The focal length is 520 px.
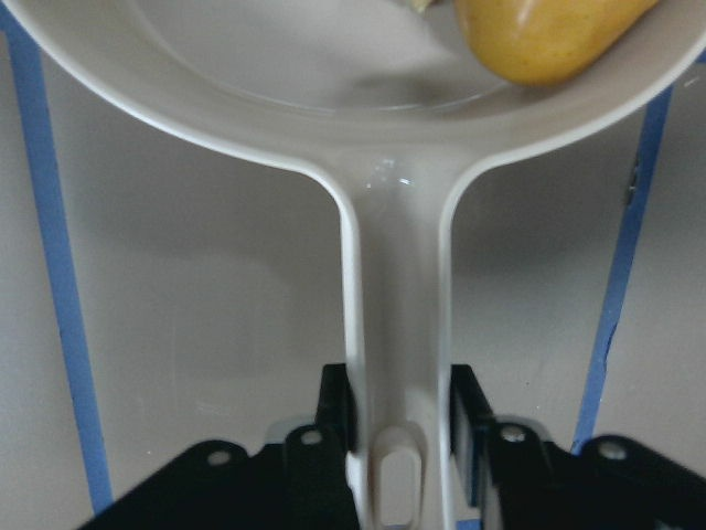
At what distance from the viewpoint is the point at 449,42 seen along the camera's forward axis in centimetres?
18.4

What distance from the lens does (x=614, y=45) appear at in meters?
0.16

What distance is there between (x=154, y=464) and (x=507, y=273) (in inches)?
7.24

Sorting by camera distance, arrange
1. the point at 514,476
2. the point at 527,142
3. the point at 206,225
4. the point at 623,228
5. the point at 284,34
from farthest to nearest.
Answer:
1. the point at 623,228
2. the point at 206,225
3. the point at 284,34
4. the point at 527,142
5. the point at 514,476

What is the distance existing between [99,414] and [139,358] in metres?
0.03

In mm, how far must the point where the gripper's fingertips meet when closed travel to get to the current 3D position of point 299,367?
82

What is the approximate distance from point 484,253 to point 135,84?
0.15m

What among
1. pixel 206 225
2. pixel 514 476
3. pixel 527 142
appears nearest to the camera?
pixel 514 476

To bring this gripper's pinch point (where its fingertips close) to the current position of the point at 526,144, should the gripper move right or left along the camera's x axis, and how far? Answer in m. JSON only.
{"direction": "right", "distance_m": 0.033}

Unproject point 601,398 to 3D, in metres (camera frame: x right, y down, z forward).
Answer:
(0.120, 0.067, 0.258)

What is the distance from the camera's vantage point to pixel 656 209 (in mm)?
226

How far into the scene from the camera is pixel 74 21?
0.14 meters

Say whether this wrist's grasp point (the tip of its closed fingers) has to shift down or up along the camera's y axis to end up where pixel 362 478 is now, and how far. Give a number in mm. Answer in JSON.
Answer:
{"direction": "down", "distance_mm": 22}

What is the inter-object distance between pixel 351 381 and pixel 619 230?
15.1 centimetres

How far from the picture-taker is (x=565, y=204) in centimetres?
22.0

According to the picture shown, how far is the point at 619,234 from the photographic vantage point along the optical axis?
0.750 feet

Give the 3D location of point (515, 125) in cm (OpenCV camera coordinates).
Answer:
(4.7, -4.2, 15.7)

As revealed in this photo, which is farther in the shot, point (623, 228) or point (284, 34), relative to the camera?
point (623, 228)

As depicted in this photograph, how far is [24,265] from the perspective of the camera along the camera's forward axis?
0.20 m

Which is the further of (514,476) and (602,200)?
(602,200)

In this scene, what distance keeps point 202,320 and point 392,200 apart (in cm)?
11.2

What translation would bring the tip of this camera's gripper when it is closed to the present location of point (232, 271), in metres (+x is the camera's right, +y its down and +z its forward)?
(-0.065, -0.036, 0.053)

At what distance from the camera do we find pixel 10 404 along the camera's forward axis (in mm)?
220

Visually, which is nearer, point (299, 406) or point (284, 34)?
point (284, 34)

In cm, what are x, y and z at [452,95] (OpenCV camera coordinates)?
(3.4, -6.2, 19.1)

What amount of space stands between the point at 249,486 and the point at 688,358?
241 mm

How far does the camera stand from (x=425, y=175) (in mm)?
144
